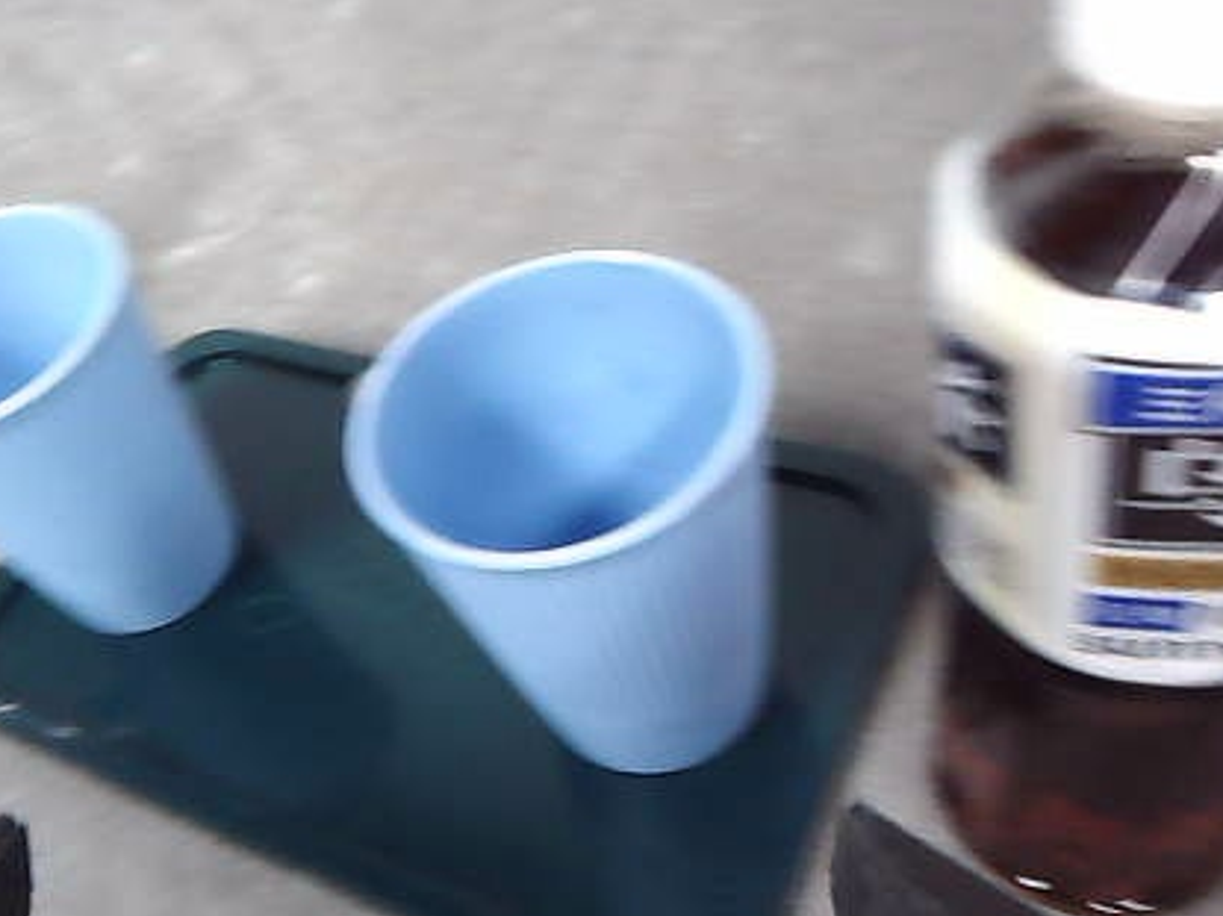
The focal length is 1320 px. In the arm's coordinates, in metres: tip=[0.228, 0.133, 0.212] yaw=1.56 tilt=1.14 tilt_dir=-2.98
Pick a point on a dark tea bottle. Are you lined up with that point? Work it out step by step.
Dark tea bottle: pixel (1144, 242)
Spot straight below the gripper: below the image
Offset right in the image ≈ 0.083 m
Offset up in the image ≈ 0.071 m
Image right, in the arm's axes = (cos(yaw), sin(yaw)) = (cos(1.56), sin(1.56)) = (0.011, 1.000)
Image up, in the arm's axes = (-sin(yaw), cos(yaw)) = (-1.000, 0.011)
Move = offset right × image right + offset up × image up = 0.083 × (0.011, 1.000) + 0.071 × (-1.000, 0.011) = (-0.070, 0.084) m
Goal = tip + move = (0.228, 0.133) + (-0.070, 0.084) = (0.158, 0.217) m
Distance to move = √((-0.070)² + 0.084²) = 0.109 m
Lined up (within 0.02 m)? 0.109 ≥ 0.02, so no
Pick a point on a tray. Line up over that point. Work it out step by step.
Tray: pixel (319, 717)
Spot straight below the gripper: below the image
Offset right in the image ≈ -0.093 m
Offset up in the image ≈ 0.146 m
Image right, in the arm's axes = (cos(yaw), sin(yaw)) = (cos(1.56), sin(1.56)) = (0.011, 1.000)
Image up, in the arm's axes = (-sin(yaw), cos(yaw)) = (-1.000, 0.011)
Move = offset right × image right + offset up × image up = -0.093 × (0.011, 1.000) + 0.146 × (-1.000, 0.011) = (-0.147, -0.091) m
Goal = tip + move = (0.228, 0.133) + (-0.147, -0.091) = (0.081, 0.042) m
Distance to move = √((-0.147)² + (-0.091)²) = 0.173 m
Lined up before moving (within 0.02 m)? 0.173 ≥ 0.02, so no
